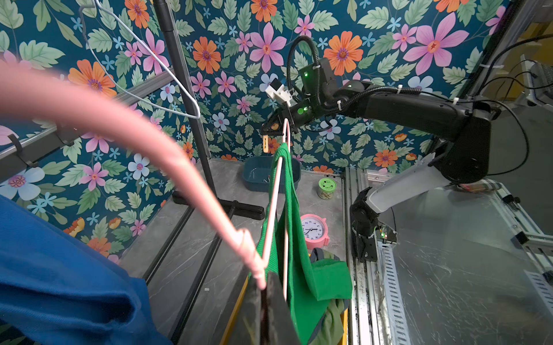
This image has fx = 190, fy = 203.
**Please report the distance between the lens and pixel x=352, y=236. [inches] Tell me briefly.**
The z-distance from the camera to pixel x=352, y=236 is 25.8 inches.

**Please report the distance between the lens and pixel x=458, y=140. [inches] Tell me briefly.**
The z-distance from the camera to pixel x=458, y=140 is 13.1 inches.

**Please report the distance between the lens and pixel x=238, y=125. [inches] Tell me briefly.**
The z-distance from the camera to pixel x=238, y=125 is 37.4 inches.

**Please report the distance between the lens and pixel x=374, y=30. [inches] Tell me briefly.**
The z-distance from the camera to pixel x=374, y=30 is 23.7 inches.

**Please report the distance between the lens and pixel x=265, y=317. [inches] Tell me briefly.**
The z-distance from the camera to pixel x=265, y=317 is 2.6 inches.

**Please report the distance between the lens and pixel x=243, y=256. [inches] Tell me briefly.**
The z-distance from the camera to pixel x=243, y=256 is 2.9 inches.

